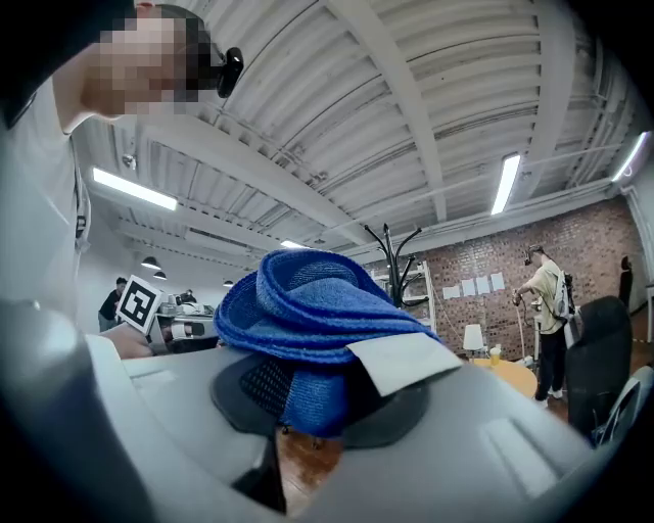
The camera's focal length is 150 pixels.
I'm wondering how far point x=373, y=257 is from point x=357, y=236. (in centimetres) About 87.2 cm.
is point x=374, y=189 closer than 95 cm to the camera No.
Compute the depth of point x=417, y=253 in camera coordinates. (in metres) About 2.766 m.
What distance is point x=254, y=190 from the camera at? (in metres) About 1.959 m.
